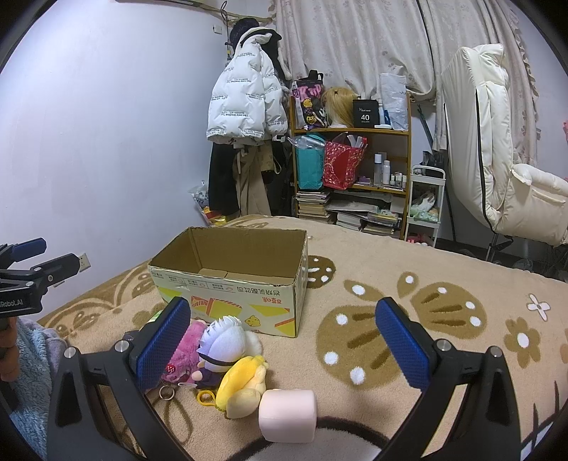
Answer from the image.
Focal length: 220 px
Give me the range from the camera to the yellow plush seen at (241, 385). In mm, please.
180 mm

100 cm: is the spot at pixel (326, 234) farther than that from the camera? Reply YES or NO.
NO

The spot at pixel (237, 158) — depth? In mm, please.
1239 mm

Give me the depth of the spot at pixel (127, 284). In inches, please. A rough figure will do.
17 in

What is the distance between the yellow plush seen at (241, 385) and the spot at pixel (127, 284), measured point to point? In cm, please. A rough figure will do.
44 cm

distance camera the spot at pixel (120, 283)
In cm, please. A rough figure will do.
44 cm

